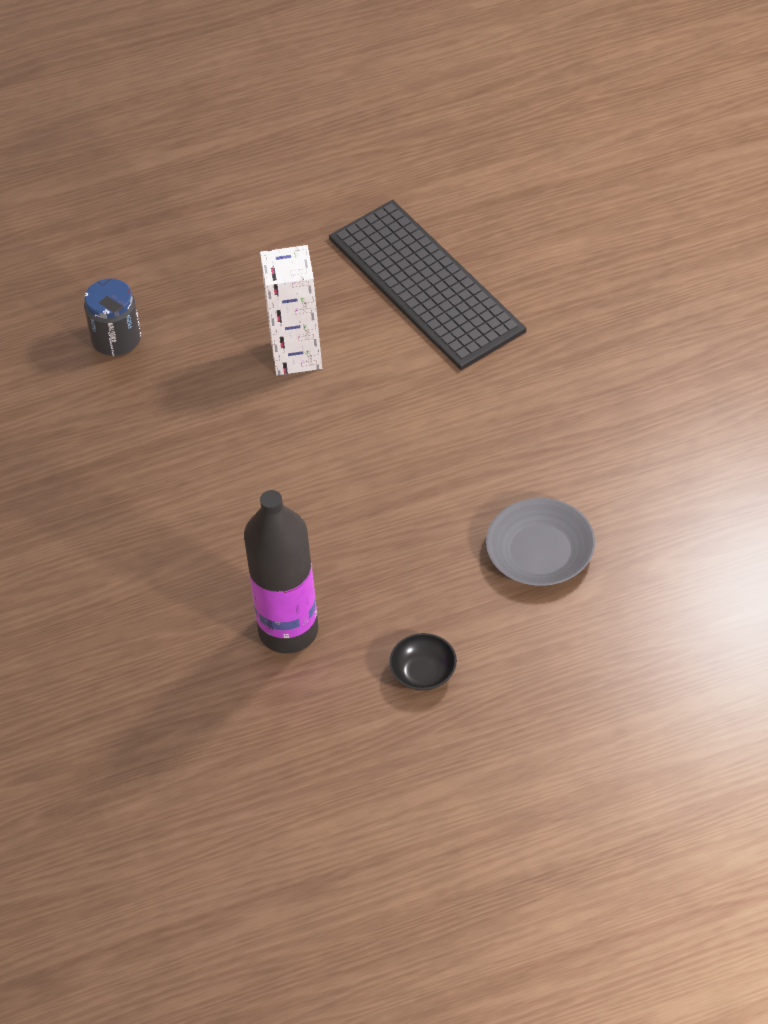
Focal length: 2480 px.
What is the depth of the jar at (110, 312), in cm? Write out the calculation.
True span ≈ 12.2 cm
Endpoints: (104, 279), (119, 354)
Span in the image = √((119 - 104)² + (354 - 279)²) = 76 px
Distance = focal length · true span / span in the image = 2480 · 12.2 / 76 = 398.1 cm
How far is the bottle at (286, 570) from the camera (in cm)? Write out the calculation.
True span ≈ 8.5 cm
Endpoints: (250, 575), (311, 568)
Span in the image = √((311 - 250)² + (575 - 568)²) = 61 px
Distance = focal length · true span / span in the image = 2480 · 8.5 / 61 = 345.6 cm
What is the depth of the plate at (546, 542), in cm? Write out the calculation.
True span ≈ 15.9 cm
Endpoints: (486, 542), (594, 542)
Span in the image = 594 - 486 = 108 px
Distance = focal length · true span / span in the image = 2480 · 15.9 / 108 = 365.1 cm
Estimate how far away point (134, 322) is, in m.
3.891
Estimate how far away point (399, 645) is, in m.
3.541
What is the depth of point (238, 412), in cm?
384.5
